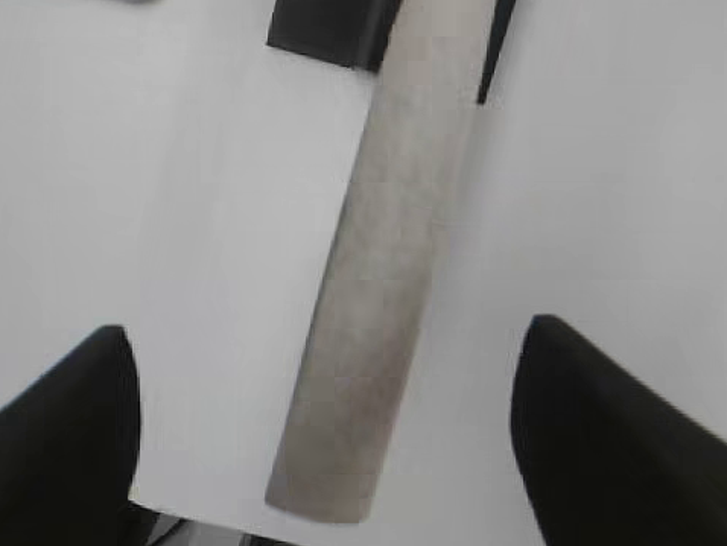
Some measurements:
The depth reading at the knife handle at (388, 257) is 12.6 cm.
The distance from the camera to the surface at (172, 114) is 25.7 cm.
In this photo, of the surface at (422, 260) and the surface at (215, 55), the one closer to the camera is the surface at (422, 260).
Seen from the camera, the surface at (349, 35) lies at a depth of 24.8 cm.
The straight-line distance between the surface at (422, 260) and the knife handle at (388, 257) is 0.7 cm.
